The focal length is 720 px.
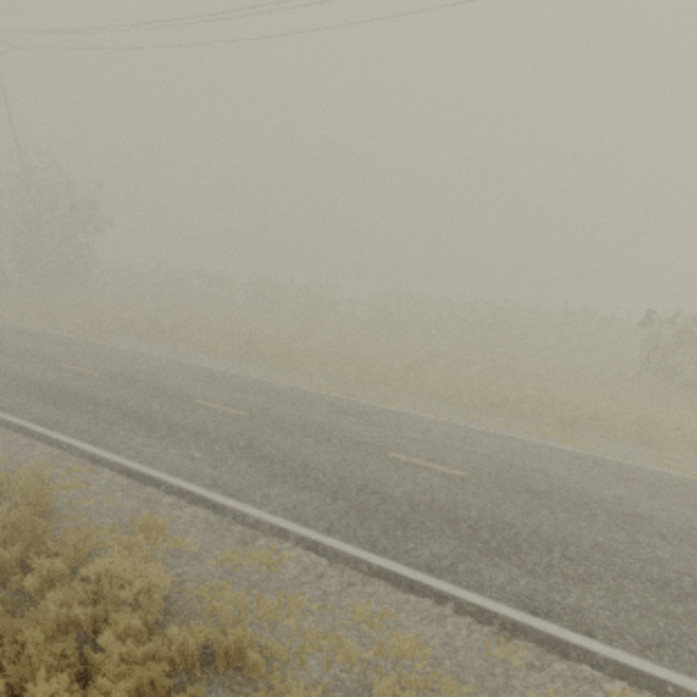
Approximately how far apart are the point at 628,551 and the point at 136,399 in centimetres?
1022

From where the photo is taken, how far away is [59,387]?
15.9 metres

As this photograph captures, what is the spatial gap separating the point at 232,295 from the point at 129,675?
32.5 m

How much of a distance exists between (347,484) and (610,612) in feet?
14.4

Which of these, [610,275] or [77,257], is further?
[610,275]

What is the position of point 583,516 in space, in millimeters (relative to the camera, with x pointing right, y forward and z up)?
(3340, 10668, -2484)

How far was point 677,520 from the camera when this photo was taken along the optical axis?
10.9m

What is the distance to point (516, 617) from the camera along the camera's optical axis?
25.2 ft

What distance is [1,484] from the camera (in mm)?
9904

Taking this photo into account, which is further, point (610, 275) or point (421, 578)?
point (610, 275)

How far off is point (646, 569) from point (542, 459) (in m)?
4.56

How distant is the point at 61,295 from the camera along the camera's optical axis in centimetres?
3471

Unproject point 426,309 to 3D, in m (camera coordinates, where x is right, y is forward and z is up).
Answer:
(3.00, 31.07, 1.34)

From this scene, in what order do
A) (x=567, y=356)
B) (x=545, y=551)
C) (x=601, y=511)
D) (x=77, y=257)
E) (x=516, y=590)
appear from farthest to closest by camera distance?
(x=77, y=257) → (x=567, y=356) → (x=601, y=511) → (x=545, y=551) → (x=516, y=590)

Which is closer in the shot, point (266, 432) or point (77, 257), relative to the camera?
point (266, 432)

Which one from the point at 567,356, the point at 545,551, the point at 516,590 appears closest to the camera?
the point at 516,590

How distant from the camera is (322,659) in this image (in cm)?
668

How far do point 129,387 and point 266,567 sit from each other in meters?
9.05

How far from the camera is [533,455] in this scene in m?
13.8

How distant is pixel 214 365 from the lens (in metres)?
21.4
